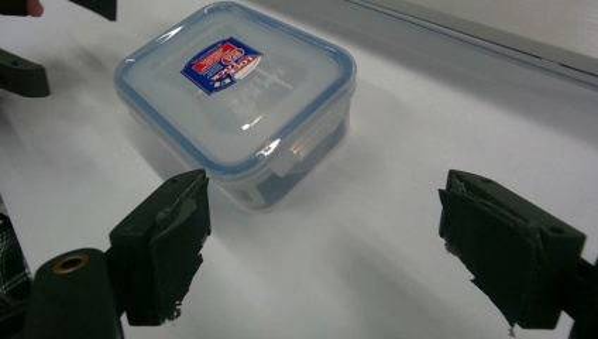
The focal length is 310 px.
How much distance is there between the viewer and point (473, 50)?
208mm

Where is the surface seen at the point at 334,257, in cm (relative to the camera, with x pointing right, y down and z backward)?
(1.8, 4.4, -15.1)

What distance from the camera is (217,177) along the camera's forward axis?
0.133 meters

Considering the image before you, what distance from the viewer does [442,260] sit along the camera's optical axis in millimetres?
142

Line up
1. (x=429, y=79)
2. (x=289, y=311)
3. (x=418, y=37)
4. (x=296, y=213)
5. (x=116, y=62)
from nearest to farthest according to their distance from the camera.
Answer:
(x=289, y=311) < (x=296, y=213) < (x=429, y=79) < (x=418, y=37) < (x=116, y=62)

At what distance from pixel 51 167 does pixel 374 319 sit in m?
0.236

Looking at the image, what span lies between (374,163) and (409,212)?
0.035 metres

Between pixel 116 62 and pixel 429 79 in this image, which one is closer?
pixel 429 79

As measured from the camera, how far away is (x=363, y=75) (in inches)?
8.45

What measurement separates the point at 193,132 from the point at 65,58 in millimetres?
248

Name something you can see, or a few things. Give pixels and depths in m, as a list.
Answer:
- container (234, 99): 0.150 m

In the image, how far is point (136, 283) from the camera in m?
0.065

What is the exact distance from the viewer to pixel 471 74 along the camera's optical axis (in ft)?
0.649

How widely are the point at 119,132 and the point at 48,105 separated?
89 millimetres

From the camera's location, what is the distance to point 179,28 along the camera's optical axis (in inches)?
7.39

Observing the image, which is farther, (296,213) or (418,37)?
(418,37)

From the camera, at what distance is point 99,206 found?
193mm

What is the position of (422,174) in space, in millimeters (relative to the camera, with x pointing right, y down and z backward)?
(68, 3, -167)
